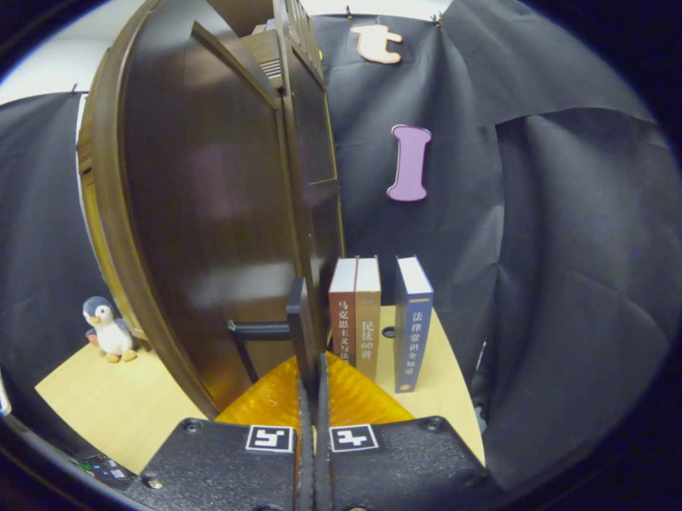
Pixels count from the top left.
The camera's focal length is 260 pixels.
* **depth difference (point (443,167) farther than point (409,425)):** 29.3 in
* **nearest to cam (point (439,214)|point (474,369)):** point (439,214)
* **sensor-to-point (459,304) distance:** 37.5 in
* **point (306,167) depth value:** 13.3 in
* **camera-to-point (330,215) distance:** 19.5 in
